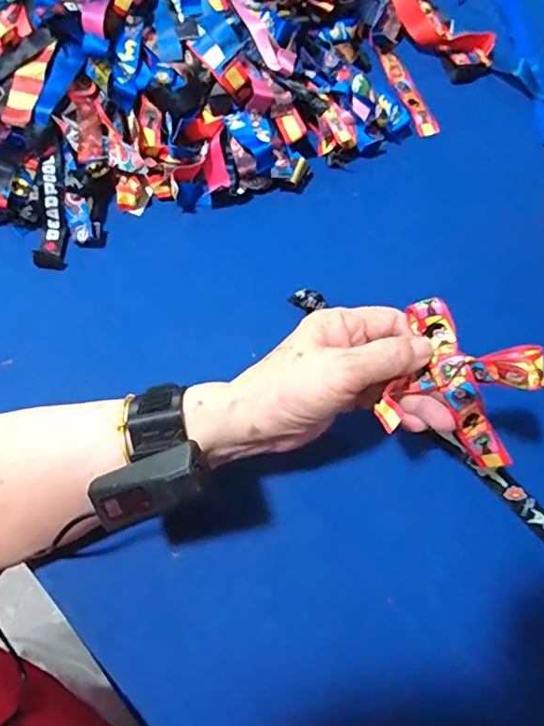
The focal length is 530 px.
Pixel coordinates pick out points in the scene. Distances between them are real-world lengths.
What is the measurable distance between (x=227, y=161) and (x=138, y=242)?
4.23 inches

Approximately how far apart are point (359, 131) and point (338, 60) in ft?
0.249

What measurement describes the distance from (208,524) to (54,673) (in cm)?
20.3

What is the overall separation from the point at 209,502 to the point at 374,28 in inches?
19.61

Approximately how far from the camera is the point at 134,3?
44.0 cm

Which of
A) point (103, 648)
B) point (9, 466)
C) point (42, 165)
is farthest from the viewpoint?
point (42, 165)

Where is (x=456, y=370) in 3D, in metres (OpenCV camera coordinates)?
(0.112, 0.005, 0.323)

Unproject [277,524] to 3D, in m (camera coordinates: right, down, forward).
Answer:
(0.004, 0.117, 0.384)

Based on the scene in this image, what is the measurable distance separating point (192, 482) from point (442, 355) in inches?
6.71

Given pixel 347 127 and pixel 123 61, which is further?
pixel 347 127

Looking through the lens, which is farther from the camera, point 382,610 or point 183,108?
point 183,108

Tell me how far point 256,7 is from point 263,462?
16.35 inches

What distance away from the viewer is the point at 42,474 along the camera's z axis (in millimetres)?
319

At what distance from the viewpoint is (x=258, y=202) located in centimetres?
47.9

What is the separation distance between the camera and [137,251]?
48.1 cm

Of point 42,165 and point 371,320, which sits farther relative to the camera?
point 42,165

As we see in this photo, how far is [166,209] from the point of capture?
0.471m

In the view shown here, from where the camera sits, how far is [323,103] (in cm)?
48.8

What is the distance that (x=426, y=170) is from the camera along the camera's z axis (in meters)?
0.523

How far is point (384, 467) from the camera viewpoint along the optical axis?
0.397 m

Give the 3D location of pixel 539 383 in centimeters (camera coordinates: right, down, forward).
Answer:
(15.1, 1.2, 30.3)

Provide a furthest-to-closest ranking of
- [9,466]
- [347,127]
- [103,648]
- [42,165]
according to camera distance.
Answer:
[347,127], [42,165], [103,648], [9,466]

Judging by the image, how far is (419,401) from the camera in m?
0.350
